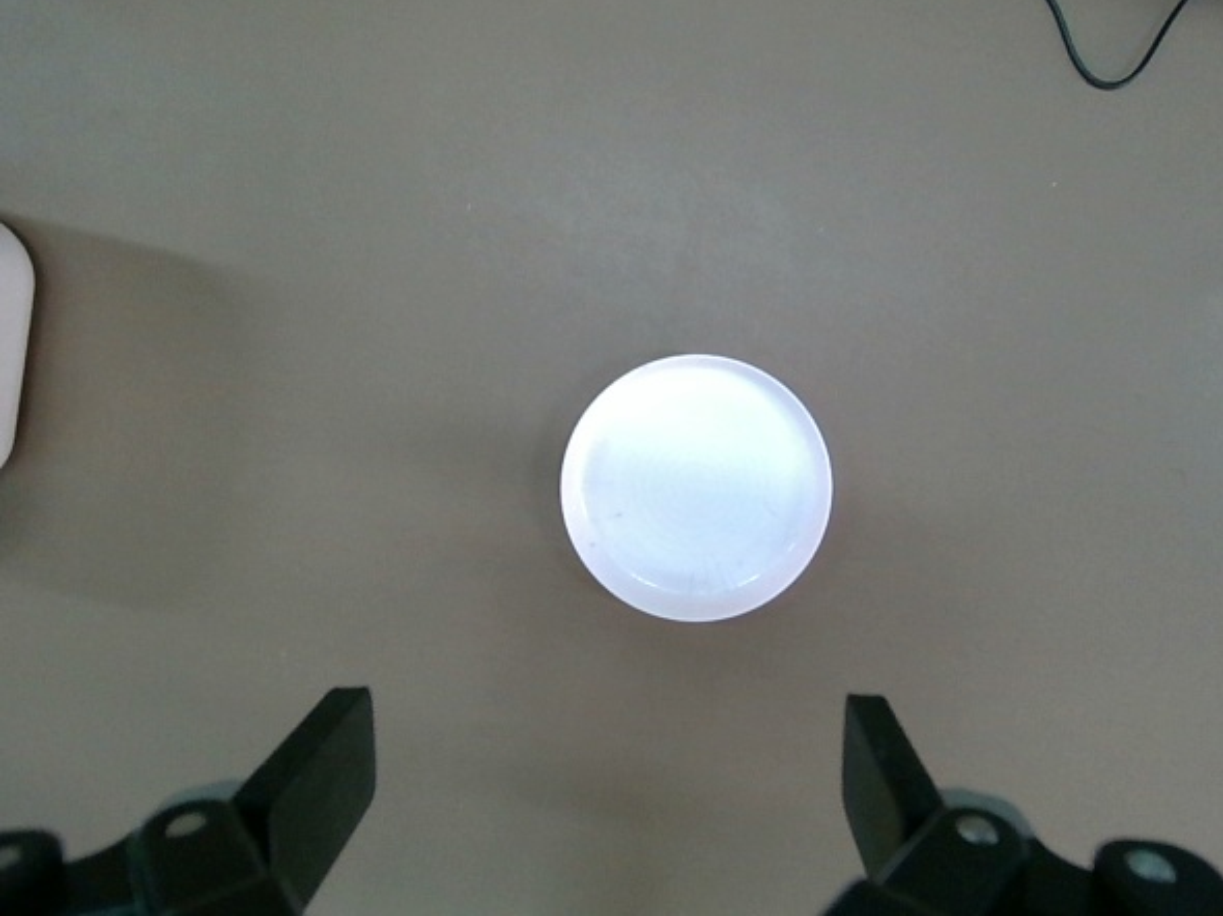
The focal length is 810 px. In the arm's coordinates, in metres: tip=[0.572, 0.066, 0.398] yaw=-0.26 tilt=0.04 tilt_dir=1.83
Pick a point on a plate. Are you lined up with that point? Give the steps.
Plate: at (699, 488)
Going straight down, the gripper lands at: (659, 461)
Error right in the picture ~ 0.028 m
Error up in the picture ~ -0.019 m
Picture right, in the arm's axes = (cos(yaw), sin(yaw)) = (cos(-0.26), sin(-0.26)) = (0.966, -0.257)
Picture up, in the arm's axes = (-sin(yaw), cos(yaw)) = (0.257, 0.966)
Move = error right * picture right + error up * picture up = 0.028 * (0.966, -0.257) + (-0.019) * (0.257, 0.966) = (0.022, -0.026) m
Target = tip + move = (0.572, 0.066) + (0.022, -0.026) = (0.594, 0.040) m
Length of the move = sqrt(0.022**2 + (-0.026)**2) = 0.034 m
Lined up (within 0.02 m)? 0.034 >= 0.02, so no
